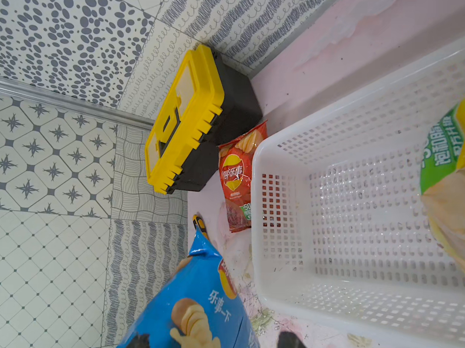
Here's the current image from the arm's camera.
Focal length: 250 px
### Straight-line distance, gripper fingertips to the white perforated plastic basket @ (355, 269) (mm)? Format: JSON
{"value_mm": 365}

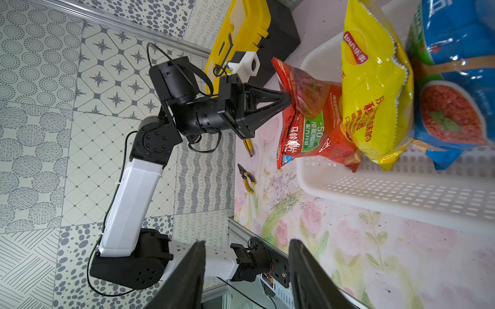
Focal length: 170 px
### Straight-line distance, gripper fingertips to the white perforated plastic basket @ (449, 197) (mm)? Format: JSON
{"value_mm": 284}

